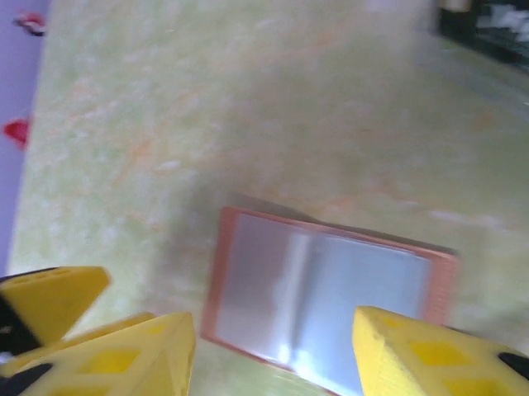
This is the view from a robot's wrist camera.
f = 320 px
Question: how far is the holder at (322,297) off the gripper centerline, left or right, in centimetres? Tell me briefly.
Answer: The off-center distance of the holder at (322,297) from the gripper centerline is 3.5 centimetres right.

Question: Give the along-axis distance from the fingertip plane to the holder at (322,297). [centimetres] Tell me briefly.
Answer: Looking down the gripper's axis, the fingertips are behind the holder at (322,297) by 9.4 centimetres.

